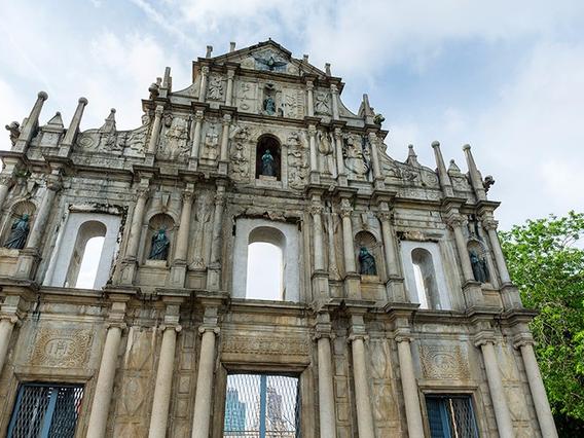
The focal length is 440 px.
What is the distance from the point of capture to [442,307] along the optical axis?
38.5 feet

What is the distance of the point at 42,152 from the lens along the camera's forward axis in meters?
11.7

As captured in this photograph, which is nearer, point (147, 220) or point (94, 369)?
point (94, 369)

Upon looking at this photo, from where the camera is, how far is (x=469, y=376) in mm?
10494

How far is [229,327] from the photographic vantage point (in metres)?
10.0

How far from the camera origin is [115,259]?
419 inches

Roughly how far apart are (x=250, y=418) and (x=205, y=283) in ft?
10.4

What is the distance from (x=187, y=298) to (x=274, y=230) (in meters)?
3.38

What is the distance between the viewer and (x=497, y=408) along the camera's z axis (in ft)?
32.8

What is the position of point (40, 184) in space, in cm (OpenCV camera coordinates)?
(-654, -90, 1131)

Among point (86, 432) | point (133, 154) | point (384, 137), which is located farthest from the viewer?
point (384, 137)

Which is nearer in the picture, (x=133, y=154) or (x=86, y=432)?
(x=86, y=432)

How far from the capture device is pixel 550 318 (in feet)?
52.4

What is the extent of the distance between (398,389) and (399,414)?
545 millimetres

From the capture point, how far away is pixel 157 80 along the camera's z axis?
1440 centimetres

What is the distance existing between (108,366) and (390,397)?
609 cm

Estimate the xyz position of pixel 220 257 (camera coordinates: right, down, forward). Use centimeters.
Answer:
(-178, 96, 1085)

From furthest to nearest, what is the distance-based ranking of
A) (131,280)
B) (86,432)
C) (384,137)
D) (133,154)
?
(384,137) > (133,154) > (131,280) > (86,432)

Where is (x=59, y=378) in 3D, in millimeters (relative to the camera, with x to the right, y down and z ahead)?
(-4753, 3263, 8878)

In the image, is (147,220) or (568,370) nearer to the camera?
(147,220)

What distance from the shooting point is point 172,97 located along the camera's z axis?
13863 millimetres

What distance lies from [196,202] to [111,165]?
268cm

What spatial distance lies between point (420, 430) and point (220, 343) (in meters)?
4.64
